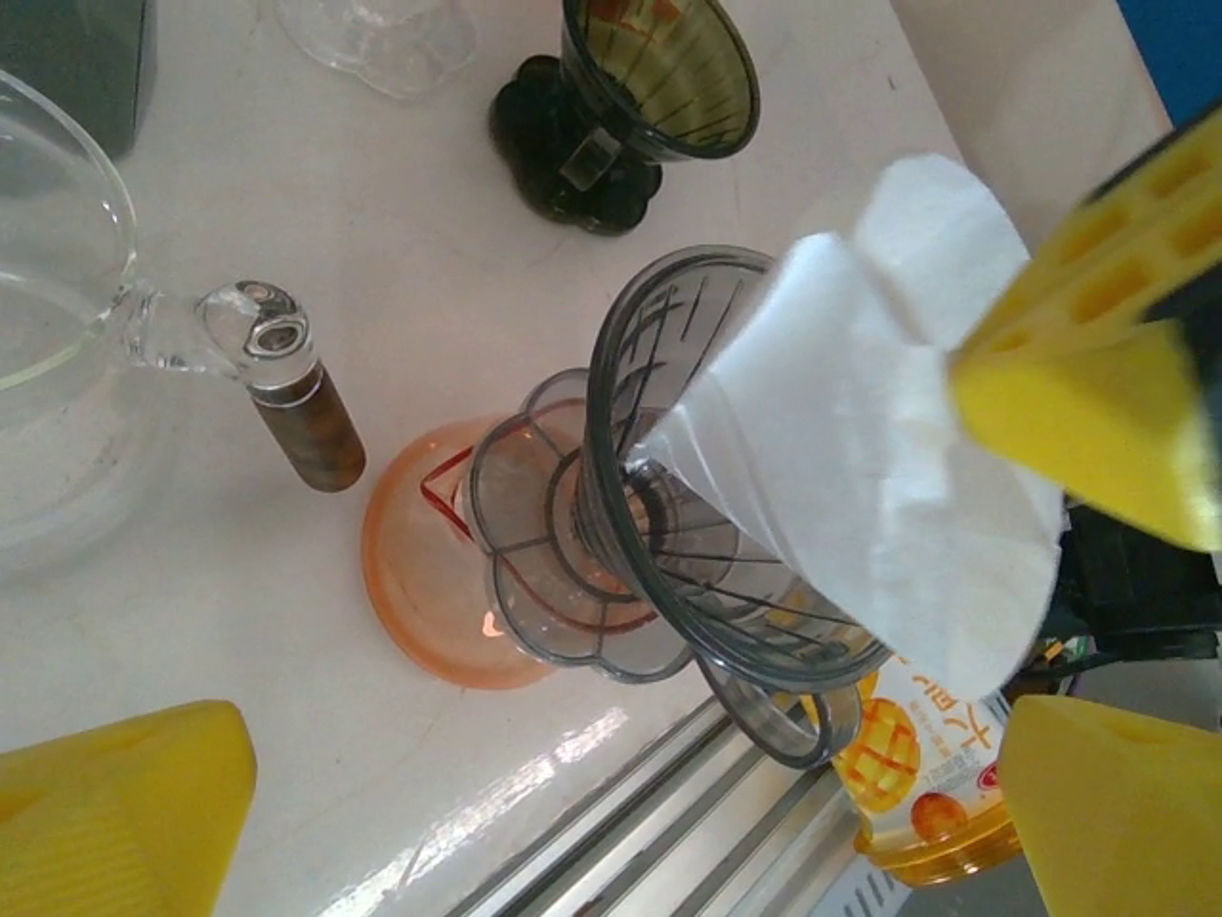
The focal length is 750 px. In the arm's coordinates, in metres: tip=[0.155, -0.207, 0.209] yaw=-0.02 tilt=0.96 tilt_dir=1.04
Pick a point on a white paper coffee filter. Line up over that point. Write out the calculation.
White paper coffee filter: at (888, 428)
Spot straight below the gripper: (286, 733)
Error right in the image ≈ 0.048 m
Error up in the image ≈ 0.049 m
Image right, in the arm's axes = (cos(yaw), sin(yaw)) = (cos(-0.02), sin(-0.02)) = (1.000, -0.020)
Image up, in the arm's axes = (-sin(yaw), cos(yaw)) = (0.020, 1.000)
Move = error right × image right + error up × image up = 0.048 × (1.000, -0.020) + 0.049 × (0.020, 1.000) = (0.049, 0.048) m
New position = tip + move = (0.155, -0.207) + (0.049, 0.048) = (0.204, -0.159) m
Length of the move = √(0.049² + 0.048²) = 0.069 m
Lined up before the move (within 0.02 m)? 0.069 ≥ 0.02, so no
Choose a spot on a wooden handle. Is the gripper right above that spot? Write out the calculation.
Wooden handle: at (316, 413)
Spot straight below the gripper: (286, 733)
Error right in the image ≈ -0.020 m (as if seen from straight overhead; perspective puts the point's pixel right of the landing spot)
Error up in the image ≈ 0.081 m
Image right, in the arm's axes = (cos(yaw), sin(yaw)) = (cos(-0.02), sin(-0.02)) = (1.000, -0.020)
Image up, in the arm's axes = (-sin(yaw), cos(yaw)) = (0.020, 1.000)
Move = error right × image right + error up × image up = -0.020 × (1.000, -0.020) + 0.081 × (0.020, 1.000) = (-0.018, 0.081) m
New position = tip + move = (0.155, -0.207) + (-0.018, 0.081) = (0.137, -0.126) m
Length of the move = √((-0.018)² + 0.081²) = 0.083 m
Lined up (within 0.02 m)? 0.083 ≥ 0.02, so no
